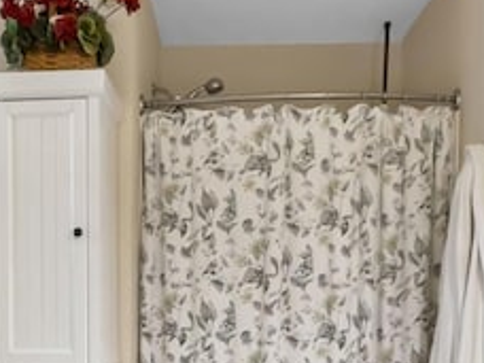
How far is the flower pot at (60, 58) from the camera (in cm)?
212.5
